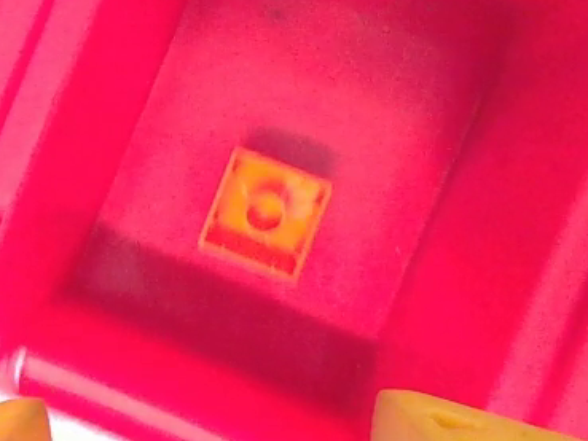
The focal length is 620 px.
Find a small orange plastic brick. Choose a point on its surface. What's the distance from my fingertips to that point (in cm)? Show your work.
Where the fingertips would meet: at (213, 425), depth: about 9.3 cm
Small orange plastic brick: at (270, 206), depth: about 18.9 cm
Ahead = object depth - fingertip depth = 18.9 - 9.3 = 9.6 cm
Right of the fingertips: about 1.8 cm
Down from the fingertips: about -3.1 cm
Straight-line distance = sqrt(ahead^2 + right^2 + down^2) = sqrt(9.6^2 + 1.8^2 + (-3.1)^2) = 10.2 cm
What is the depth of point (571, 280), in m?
0.122
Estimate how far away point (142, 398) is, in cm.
16.2
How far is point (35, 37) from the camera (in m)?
0.126
